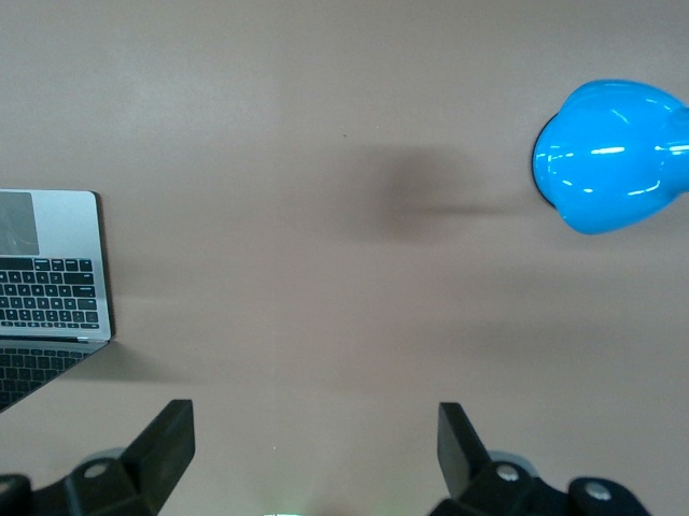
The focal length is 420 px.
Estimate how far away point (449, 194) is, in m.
0.54
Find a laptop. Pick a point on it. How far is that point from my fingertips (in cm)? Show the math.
Where the fingertips would meet: pixel (319, 411), depth ≈ 16.4 cm
Laptop: pixel (56, 306), depth ≈ 57.6 cm
Ahead = object depth - fingertip depth = 57.6 - 16.4 = 41.2 cm
Right of the fingertips ≈ -39.5 cm
Down from the fingertips ≈ 0.6 cm
Distance = sqrt(ahead^2 + right^2 + down^2) = sqrt(41.2^2 + (-39.5)^2 + 0.6^2) = 57.1 cm
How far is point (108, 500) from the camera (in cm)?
9.4
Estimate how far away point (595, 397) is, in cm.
59.9
